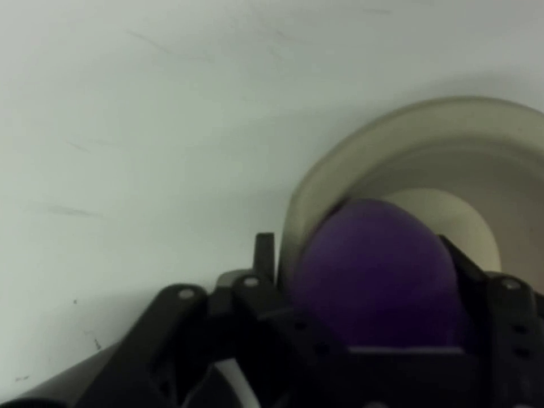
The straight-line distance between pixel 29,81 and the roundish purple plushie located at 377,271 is 9 inches.
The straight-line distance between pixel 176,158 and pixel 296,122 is 3 inches.
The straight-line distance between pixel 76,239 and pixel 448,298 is 8 inches.
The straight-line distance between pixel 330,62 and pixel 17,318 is 9 inches.
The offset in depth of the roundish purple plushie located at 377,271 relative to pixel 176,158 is -4 inches.
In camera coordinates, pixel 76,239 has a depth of 9 inches.
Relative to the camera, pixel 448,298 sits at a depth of 5 inches.
